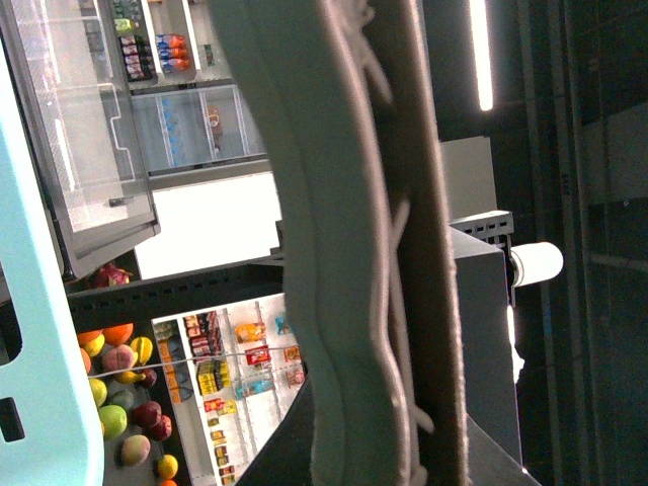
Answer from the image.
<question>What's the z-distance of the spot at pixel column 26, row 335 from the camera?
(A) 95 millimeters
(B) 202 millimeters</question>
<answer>B</answer>
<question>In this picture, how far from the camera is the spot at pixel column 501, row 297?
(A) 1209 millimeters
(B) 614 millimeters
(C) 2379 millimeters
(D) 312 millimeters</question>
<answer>D</answer>
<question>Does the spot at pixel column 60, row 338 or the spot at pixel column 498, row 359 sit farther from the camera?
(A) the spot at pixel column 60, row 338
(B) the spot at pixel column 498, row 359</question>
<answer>B</answer>
